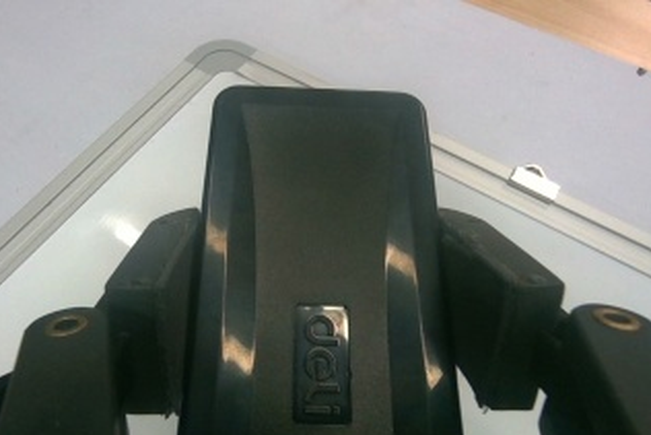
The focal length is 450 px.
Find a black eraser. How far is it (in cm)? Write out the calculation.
Location: (314, 299)
Endpoints: (200, 290), (439, 290)
Span in the image = 439 − 200 = 239 px
Real span ≈ 4.2 cm
Depth = focal length × real span ÷ span in the image = 450 × 4.2 ÷ 239 = 7.9 cm
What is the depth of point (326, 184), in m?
0.085
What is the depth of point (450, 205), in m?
0.179
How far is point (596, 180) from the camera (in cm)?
19.4
